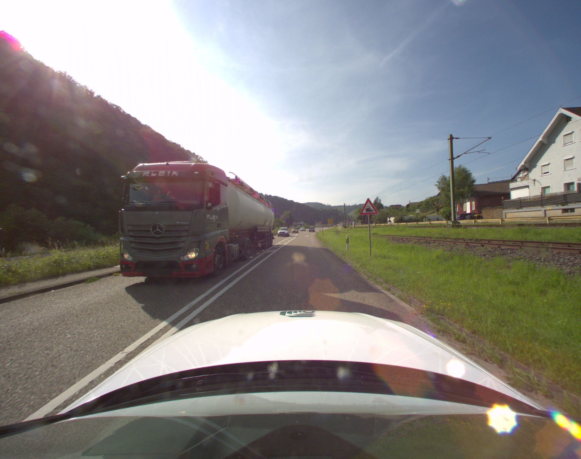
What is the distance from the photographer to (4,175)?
203ft

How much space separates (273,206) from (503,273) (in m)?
18.3

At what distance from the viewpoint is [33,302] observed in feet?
15.1

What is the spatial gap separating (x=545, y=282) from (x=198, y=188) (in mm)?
10389

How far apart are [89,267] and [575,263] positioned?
14.2m

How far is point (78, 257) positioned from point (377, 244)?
15326 millimetres

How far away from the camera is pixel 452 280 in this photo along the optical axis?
5374 millimetres

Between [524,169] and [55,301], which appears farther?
[524,169]

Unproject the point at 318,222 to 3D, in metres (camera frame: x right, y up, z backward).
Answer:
(6.49, 1.41, -58.42)

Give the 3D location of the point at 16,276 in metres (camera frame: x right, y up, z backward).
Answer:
(-7.83, -1.33, -6.12)

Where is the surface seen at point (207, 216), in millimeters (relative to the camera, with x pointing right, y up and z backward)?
(-2685, 346, -6666)

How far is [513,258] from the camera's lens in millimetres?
5799

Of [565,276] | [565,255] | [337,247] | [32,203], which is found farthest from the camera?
[32,203]

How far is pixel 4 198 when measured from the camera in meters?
62.5

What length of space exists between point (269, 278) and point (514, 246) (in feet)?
26.4

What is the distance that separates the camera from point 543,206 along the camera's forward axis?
23642mm

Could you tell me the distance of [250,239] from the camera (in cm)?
1176

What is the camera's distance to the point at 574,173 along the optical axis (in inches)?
917

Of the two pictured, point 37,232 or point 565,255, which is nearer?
point 565,255

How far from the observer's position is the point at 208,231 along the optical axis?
6.69m

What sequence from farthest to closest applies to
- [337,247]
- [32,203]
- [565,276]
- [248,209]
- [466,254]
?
1. [32,203]
2. [337,247]
3. [248,209]
4. [466,254]
5. [565,276]

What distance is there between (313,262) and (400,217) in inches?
2511
